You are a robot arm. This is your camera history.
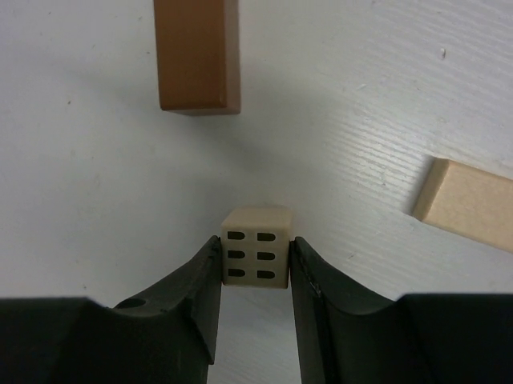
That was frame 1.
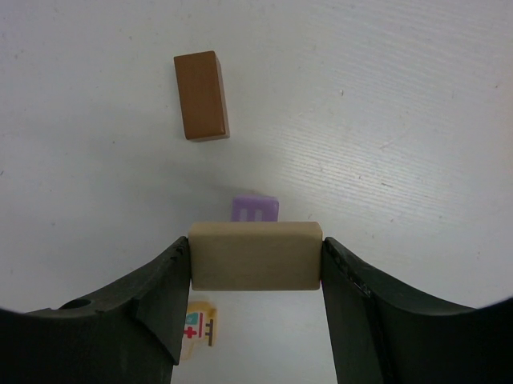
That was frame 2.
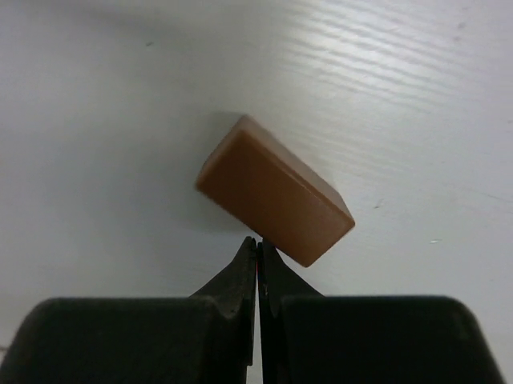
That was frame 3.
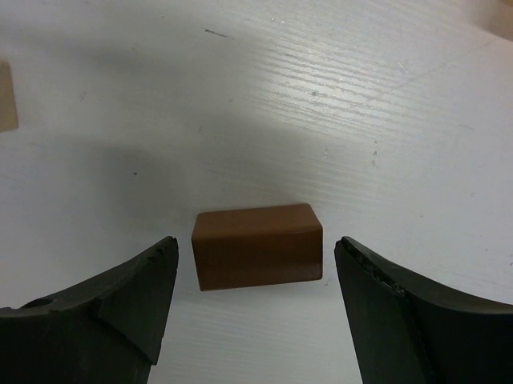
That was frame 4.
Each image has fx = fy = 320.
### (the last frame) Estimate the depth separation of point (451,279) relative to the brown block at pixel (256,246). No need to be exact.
5 cm

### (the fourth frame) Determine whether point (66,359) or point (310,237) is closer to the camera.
Point (66,359)

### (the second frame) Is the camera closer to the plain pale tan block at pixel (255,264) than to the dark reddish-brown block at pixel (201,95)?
Yes

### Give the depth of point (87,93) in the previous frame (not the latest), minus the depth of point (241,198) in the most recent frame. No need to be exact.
-3 cm

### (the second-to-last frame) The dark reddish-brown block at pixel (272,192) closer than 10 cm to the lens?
No

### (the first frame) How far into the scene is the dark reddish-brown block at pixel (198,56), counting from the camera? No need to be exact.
13 cm

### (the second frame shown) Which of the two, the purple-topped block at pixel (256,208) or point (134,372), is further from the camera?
The purple-topped block at pixel (256,208)

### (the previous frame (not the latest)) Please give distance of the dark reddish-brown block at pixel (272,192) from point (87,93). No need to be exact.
9 cm

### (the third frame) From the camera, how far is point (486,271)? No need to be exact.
17 cm

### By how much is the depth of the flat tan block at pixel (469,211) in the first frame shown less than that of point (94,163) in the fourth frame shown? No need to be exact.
2 cm

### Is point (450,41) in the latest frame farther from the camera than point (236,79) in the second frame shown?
No

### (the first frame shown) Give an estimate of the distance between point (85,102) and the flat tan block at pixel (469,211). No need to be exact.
19 cm

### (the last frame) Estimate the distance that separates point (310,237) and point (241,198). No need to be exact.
4 cm

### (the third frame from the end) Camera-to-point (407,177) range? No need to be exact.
25 cm

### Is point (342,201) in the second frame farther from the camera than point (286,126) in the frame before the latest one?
Yes

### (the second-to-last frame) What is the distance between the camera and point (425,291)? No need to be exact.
17 cm

